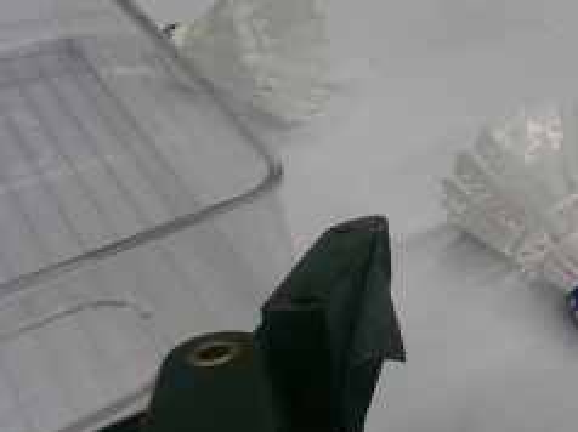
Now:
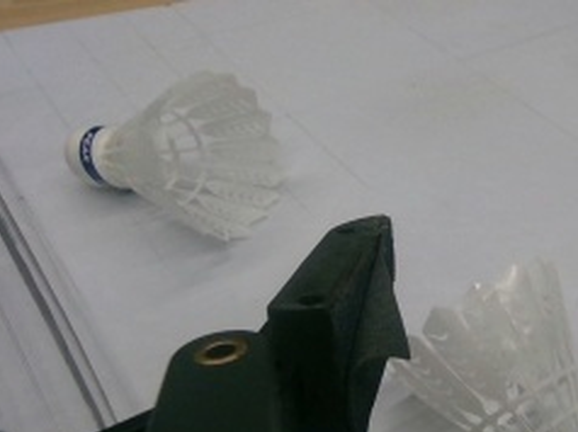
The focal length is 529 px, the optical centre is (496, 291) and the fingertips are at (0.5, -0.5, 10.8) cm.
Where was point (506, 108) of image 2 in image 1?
[529, 32]
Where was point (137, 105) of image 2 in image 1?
[206, 3]
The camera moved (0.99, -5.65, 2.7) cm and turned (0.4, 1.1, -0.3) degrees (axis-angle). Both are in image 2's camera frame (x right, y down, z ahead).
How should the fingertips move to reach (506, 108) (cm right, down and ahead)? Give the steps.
In image 1: (529, 32)
Lens distortion: small
Without the rotation = (529, 32) rotated by (-0.4, -1.1, 0.3) degrees = (520, 37)
Shift in y = 37 - 108 = -71 px
Pixels from centre = 37 - 291 = -254 px
Depth = (focal length × move down - pixels from centre × move ahead) / shift = (529 × (-5.65) - (-254) × 2.7) / (-71) = (-2988.85 - (-685.8)) / (-71) = -2303.05 / (-71) = 32.4 cm
Right of the camera = (x - centre x) × depth / focal length = (506 - 496) × 32.4 / 529 = 0.6 cm
Down from the camera = (y - centre y) × depth / focal length = (108 - 291) × 32.4 / 529 = -11.2 cm
Offset = (right, down, depth) - fingertips = (0.6, -11.2, 32.4) - (0.5, -0.5, 10.8) = (0.1, -10.7, 21.6) cm
Would closing now pinch that exact spot? no
